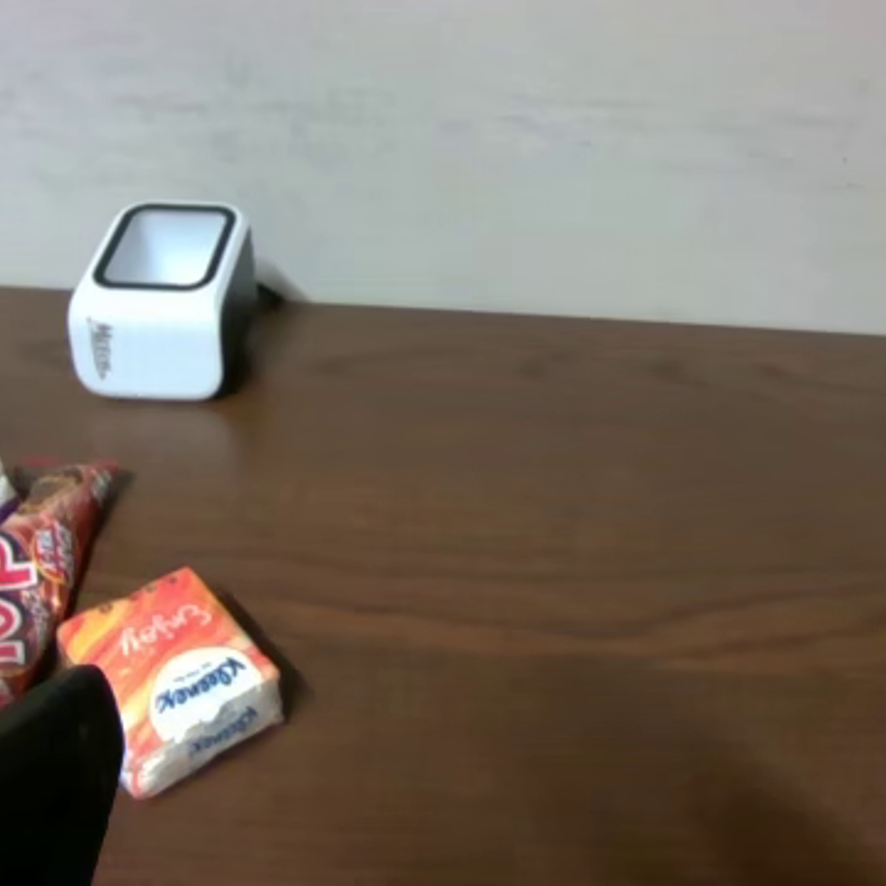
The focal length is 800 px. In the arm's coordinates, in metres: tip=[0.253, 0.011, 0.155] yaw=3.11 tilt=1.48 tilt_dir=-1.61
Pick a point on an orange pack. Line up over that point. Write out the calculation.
Orange pack: pixel (185, 668)
Where the gripper would land: below the picture
Offset right in the picture ≈ -0.103 m
Offset up in the picture ≈ 0.127 m
Picture right, in the arm's axes = (cos(yaw), sin(yaw)) = (cos(3.11), sin(3.11)) = (-1.000, 0.032)
Picture up, in the arm's axes = (-sin(yaw), cos(yaw)) = (-0.032, -1.000)
Move = offset right * picture right + offset up * picture up = -0.103 * (-1.000, 0.032) + 0.127 * (-0.032, -1.000) = (0.099, -0.130) m
Goal = tip + move = (0.253, 0.011) + (0.099, -0.130) = (0.352, -0.119) m
Length of the move = sqrt(0.099^2 + (-0.130)^2) = 0.163 m
Lined up to begin with (within 0.02 m)? 0.163 >= 0.02, so no
